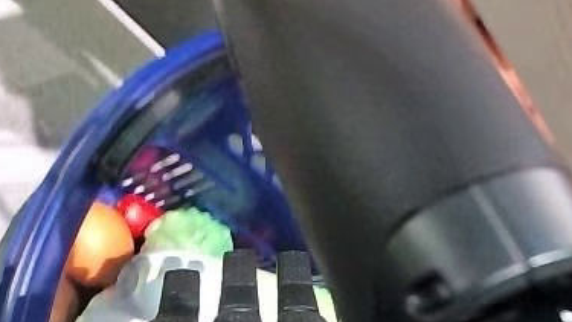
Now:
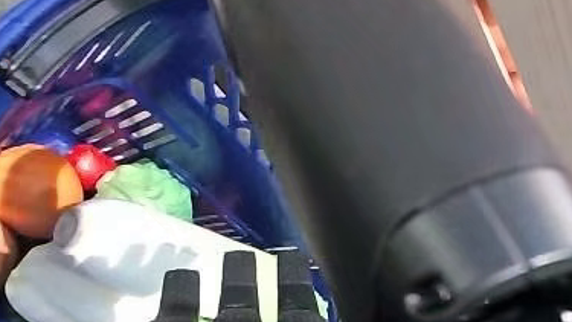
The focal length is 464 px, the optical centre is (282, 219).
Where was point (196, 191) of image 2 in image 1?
[234, 230]
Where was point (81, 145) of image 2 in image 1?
[128, 196]
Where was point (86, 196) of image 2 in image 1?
[136, 243]
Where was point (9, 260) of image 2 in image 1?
[72, 309]
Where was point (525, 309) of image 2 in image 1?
on the gripper
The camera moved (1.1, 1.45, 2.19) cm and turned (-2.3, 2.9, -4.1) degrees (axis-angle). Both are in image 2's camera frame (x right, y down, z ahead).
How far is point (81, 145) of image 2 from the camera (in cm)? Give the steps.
In image 1: (128, 196)
Lens distortion: small
With the camera's turn undone = (128, 196) rotated by (2.3, -2.9, 4.1) degrees = (104, 165)
Disparity in x = 104 - 81 = 23 px
Pixels from centre = 104 - 282 = -178 px
Depth = (focal length * move right - pixels from centre * move ahead) / disparity = (464 * 1.1 - (-178) * 2.19) / 23 = (510.4 - (-389.82)) / 23 = 900.22 / 23 = 39.1 cm
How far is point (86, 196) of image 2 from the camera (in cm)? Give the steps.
In image 1: (136, 243)
Lens distortion: small
With the camera's turn undone = (136, 243) rotated by (2.3, -2.9, 4.1) degrees = (109, 213)
Disparity in x = 109 - 86 = 23 px
Pixels from centre = 109 - 282 = -173 px
Depth = (focal length * move right - pixels from centre * move ahead) / disparity = (464 * 1.1 - (-173) * 2.19) / 23 = (510.4 - (-378.87)) / 23 = 889.27 / 23 = 38.7 cm
